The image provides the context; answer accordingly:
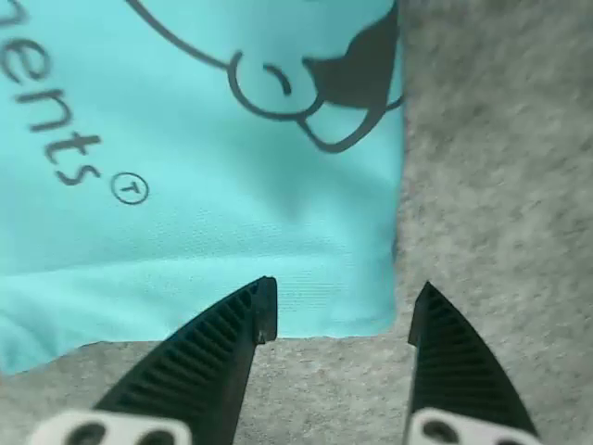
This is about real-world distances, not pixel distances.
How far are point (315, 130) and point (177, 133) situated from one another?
0.153 ft

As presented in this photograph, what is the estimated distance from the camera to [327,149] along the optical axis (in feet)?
0.477

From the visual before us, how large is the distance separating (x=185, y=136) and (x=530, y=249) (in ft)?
0.469

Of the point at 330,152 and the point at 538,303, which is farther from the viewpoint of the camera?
the point at 538,303

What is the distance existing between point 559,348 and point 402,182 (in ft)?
0.405

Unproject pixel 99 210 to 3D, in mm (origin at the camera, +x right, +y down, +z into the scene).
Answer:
(-76, -4, 156)

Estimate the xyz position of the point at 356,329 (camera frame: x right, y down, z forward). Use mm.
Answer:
(23, 48, 188)

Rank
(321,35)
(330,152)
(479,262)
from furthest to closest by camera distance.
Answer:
(479,262), (330,152), (321,35)

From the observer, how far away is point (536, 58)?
13.6 cm

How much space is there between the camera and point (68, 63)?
0.428 feet

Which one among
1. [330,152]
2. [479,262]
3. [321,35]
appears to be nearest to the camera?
[321,35]

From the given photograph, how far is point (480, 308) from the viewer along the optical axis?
18.8 cm

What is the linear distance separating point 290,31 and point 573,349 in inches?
7.66

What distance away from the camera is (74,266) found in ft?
0.548

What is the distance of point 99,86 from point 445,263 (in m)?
0.144

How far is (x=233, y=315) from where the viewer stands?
11.1 cm

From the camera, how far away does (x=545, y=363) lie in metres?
0.206

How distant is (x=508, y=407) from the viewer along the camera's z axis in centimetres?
8.0

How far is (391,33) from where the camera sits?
0.126 meters

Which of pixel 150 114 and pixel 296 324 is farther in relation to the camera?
pixel 296 324

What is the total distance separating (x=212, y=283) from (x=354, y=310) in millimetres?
62

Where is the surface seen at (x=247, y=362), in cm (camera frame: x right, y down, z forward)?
(-1.5, 3.6, 10.9)

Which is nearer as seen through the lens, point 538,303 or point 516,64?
point 516,64
